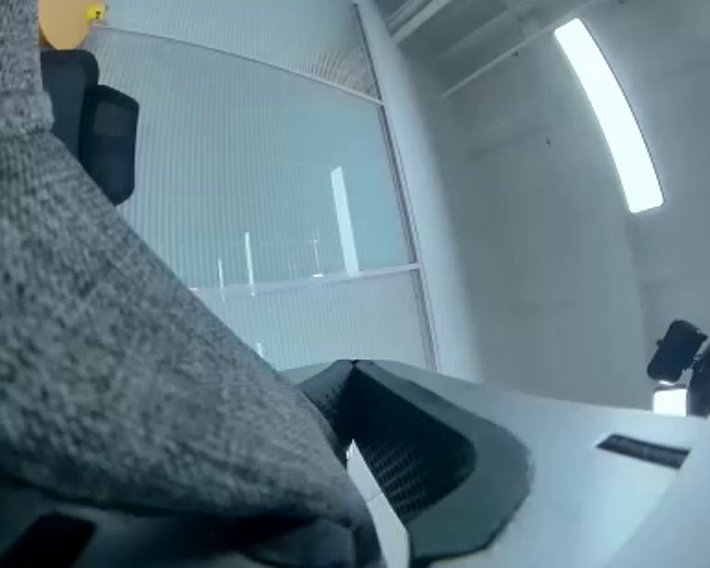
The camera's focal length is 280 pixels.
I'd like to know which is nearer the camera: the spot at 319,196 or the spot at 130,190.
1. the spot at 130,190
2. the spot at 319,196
1. the spot at 130,190
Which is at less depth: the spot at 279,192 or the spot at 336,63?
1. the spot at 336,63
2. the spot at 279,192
2. the spot at 279,192
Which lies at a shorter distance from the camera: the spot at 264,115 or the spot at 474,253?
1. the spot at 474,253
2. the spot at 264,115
2. the spot at 264,115
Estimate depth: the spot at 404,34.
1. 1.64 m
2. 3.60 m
1. 1.64 m
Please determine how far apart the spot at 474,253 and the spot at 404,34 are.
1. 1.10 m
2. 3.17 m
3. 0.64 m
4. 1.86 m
4. 1.86 m
